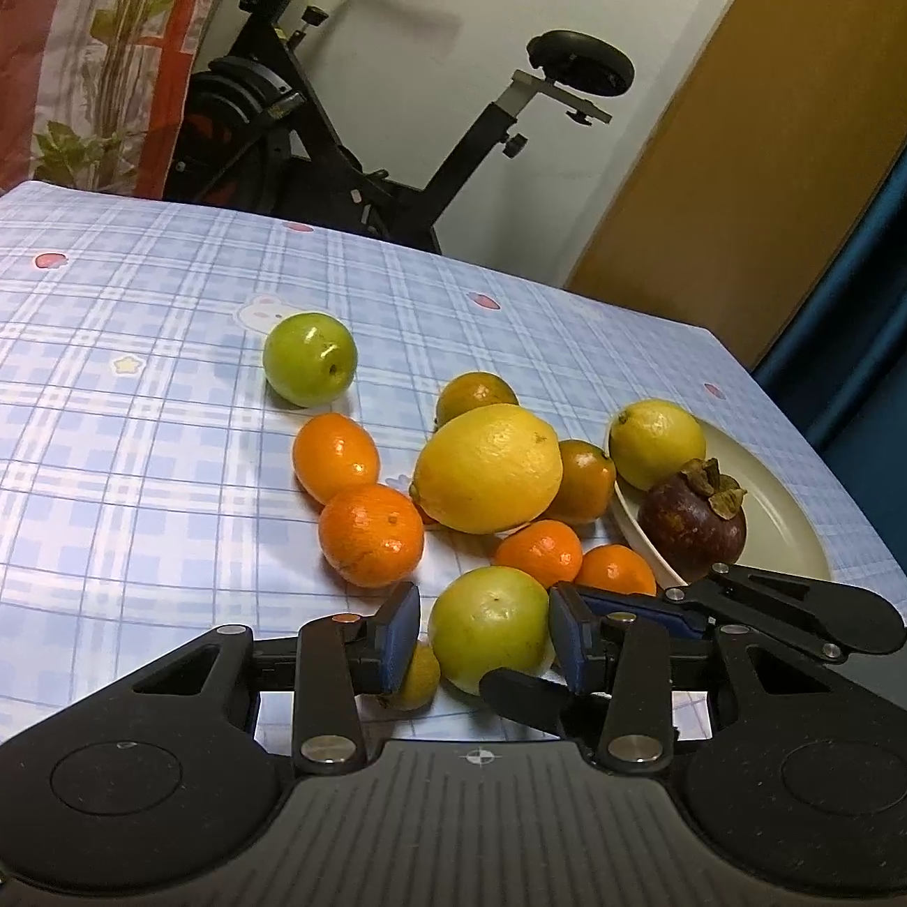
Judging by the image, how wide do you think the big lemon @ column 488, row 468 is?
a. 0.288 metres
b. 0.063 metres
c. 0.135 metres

b

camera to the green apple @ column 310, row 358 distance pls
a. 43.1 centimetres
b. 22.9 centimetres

b

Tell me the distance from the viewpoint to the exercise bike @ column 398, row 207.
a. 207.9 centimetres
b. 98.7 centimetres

b

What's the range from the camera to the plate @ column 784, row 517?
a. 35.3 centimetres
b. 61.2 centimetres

a

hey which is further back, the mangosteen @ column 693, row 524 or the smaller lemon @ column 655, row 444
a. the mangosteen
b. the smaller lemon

b

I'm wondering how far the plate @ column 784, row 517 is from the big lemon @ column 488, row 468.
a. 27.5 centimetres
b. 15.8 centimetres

a

